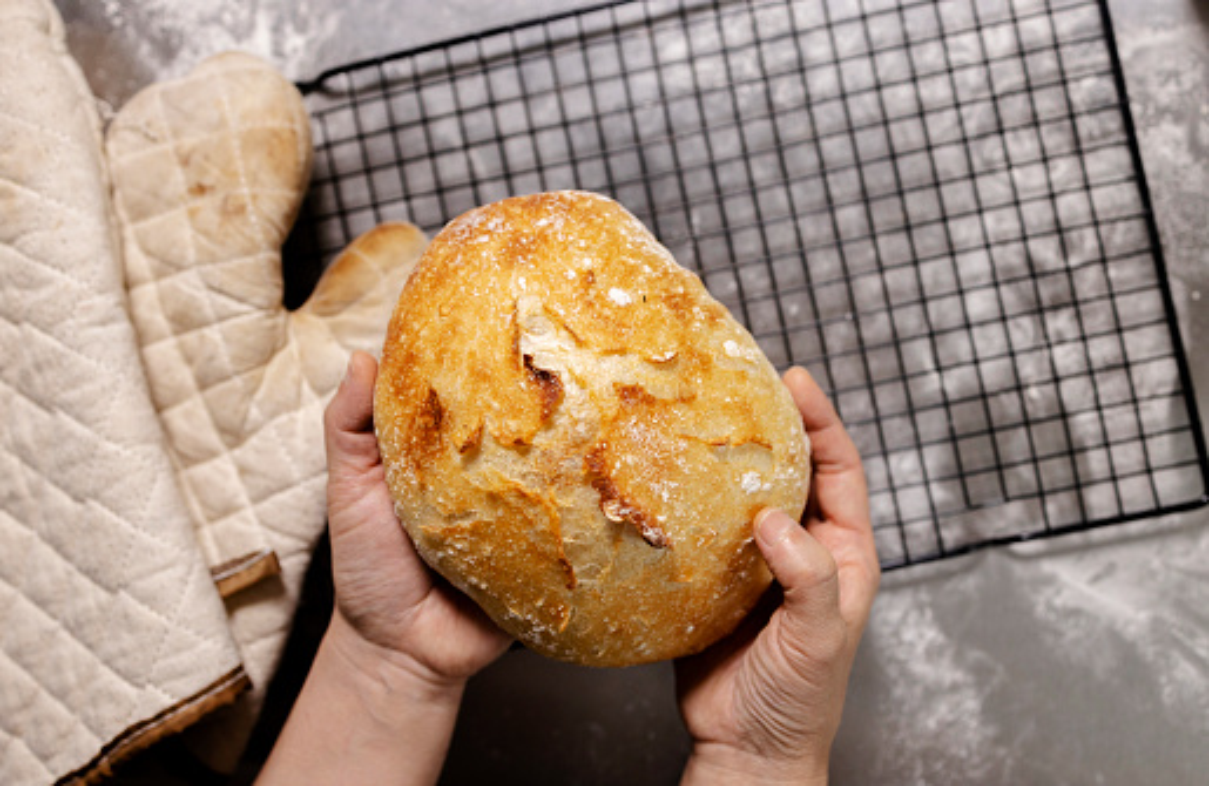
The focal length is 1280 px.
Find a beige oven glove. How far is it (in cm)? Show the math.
Position in the image: (240, 329)
Edge pixels: (219, 55), (240, 744)
Apparent size = sqrt((240 - 219)^2 + (744 - 55)^2) = 689 px
Actual size: about 33.2 cm
Depth = focal length * actual size / apparent size = 1280 * 33.2 / 689 = 61.7 cm
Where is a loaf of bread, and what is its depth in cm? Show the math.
Position in the image: (581, 432)
Edge pixels: (463, 217), (703, 648)
Apparent size = sqrt((703 - 463)^2 + (648 - 217)^2) = 493 px
Actual size: about 18.1 cm
Depth = focal length * actual size / apparent size = 1280 * 18.1 / 493 = 47.0 cm
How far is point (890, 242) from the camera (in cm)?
65.1
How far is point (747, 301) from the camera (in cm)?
65.3
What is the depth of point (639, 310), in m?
0.464
